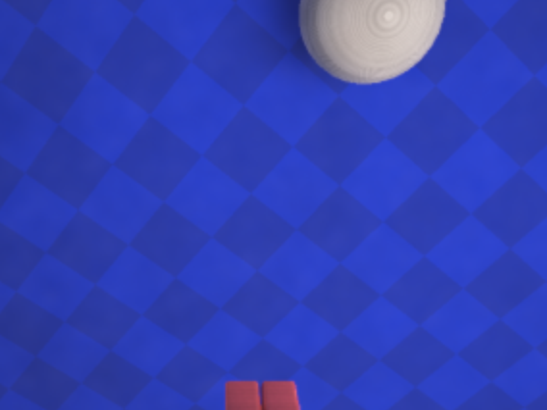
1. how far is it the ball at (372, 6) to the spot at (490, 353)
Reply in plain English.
23.0 cm or so.
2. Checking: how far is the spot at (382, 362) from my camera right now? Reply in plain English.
I'd say 34.0 cm.
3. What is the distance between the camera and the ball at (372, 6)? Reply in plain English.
About 20.9 cm.
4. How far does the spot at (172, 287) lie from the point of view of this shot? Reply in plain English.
Depth: 30.8 cm.
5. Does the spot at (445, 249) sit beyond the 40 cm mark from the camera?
no
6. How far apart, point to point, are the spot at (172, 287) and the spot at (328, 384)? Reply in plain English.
That's roughly 11.7 cm.
